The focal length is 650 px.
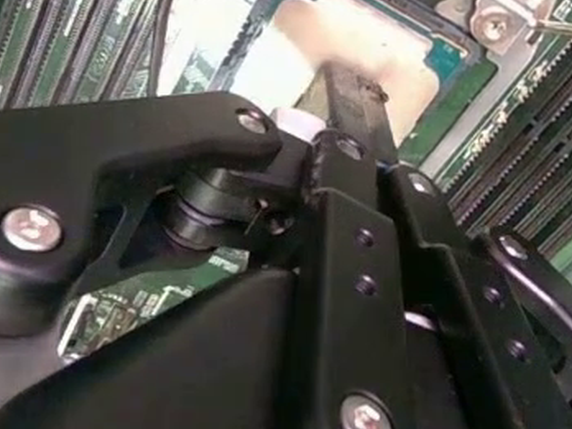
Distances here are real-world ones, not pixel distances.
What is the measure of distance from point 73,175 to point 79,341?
15.7 centimetres

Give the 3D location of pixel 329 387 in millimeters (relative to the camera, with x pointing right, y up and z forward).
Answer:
(4, -17, 66)

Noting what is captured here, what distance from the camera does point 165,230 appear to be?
0.110 meters

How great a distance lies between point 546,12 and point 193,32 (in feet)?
0.274

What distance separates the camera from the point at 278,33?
146 mm

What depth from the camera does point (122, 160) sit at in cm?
8.7

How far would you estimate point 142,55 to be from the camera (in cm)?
15.8

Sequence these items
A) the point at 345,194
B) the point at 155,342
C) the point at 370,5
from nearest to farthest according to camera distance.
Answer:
the point at 155,342 → the point at 345,194 → the point at 370,5

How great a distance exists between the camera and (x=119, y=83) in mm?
164

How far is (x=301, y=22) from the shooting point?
144 millimetres

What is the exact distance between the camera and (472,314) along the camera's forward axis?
0.090 meters

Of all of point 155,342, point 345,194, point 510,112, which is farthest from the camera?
point 510,112

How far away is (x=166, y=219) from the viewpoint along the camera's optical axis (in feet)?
0.359

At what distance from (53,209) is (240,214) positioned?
0.138ft

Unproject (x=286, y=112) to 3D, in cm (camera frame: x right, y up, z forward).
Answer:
(0.0, 2.1, 13.3)

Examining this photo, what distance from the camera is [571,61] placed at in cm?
15.3

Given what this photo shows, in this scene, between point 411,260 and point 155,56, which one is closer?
point 411,260

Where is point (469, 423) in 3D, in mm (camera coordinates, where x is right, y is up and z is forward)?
(22, -25, 81)

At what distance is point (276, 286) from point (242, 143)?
0.095ft

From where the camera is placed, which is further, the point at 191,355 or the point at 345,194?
the point at 345,194

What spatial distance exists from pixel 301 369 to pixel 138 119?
4.7cm

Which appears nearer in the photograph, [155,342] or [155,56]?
[155,342]
